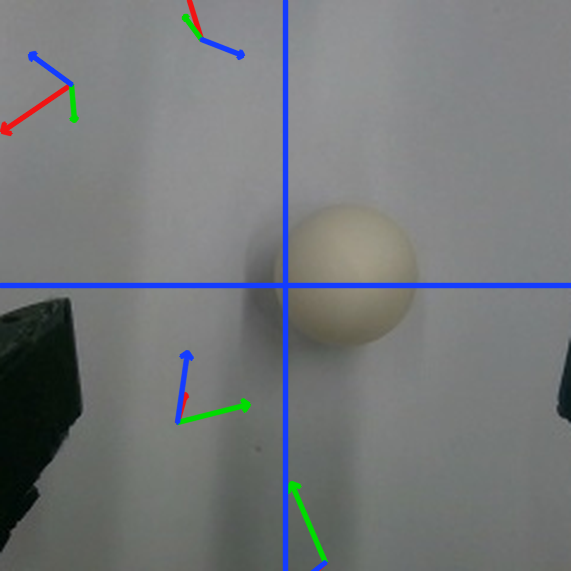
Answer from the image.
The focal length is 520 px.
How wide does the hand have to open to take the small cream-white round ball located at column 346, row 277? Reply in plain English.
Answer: I'd say 0.039 m.
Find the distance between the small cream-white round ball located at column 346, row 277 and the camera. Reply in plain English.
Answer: I'd say 0.131 m.
